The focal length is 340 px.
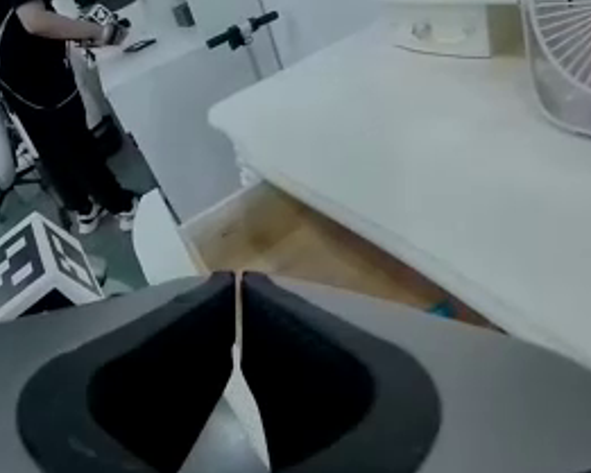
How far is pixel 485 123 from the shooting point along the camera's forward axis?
310 mm

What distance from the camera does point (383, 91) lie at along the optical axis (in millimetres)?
403

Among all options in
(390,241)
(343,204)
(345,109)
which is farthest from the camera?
(345,109)

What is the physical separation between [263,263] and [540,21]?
1.277ft

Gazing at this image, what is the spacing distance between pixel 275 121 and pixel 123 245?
4.475 feet

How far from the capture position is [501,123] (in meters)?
0.303

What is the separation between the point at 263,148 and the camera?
0.393 meters

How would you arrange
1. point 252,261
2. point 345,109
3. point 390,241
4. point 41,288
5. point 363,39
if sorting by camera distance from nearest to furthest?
point 41,288 → point 390,241 → point 345,109 → point 252,261 → point 363,39

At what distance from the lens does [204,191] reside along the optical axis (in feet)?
4.159

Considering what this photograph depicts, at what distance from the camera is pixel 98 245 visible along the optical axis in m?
1.574

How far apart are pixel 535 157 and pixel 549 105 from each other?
0.052 meters

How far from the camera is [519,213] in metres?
0.239

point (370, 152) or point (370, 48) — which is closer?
point (370, 152)

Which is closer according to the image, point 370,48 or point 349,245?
point 349,245

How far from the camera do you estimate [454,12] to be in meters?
0.355

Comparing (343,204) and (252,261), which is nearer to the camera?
(343,204)

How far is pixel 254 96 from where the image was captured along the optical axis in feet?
1.646

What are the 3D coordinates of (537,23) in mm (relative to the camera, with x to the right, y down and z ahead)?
(202, -147, 213)

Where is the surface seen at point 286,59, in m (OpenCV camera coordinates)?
(-0.017, -0.583, 1.045)

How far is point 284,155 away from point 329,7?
0.567 meters

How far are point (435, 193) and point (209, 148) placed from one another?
1021 mm

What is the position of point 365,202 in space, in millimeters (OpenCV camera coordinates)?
(59, -27, 293)

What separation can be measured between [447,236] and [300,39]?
2.862ft
